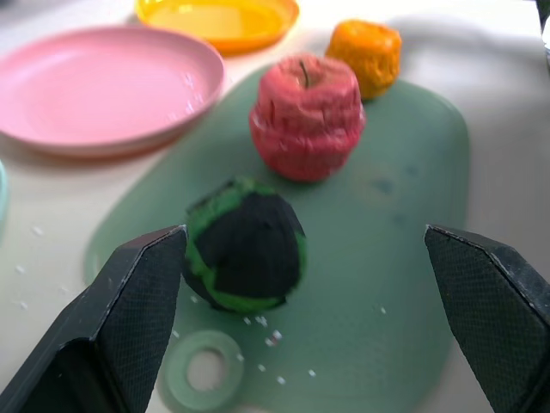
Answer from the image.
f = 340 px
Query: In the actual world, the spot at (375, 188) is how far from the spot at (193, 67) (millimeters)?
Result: 216
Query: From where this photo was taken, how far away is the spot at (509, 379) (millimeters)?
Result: 66
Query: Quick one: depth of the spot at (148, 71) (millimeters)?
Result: 328
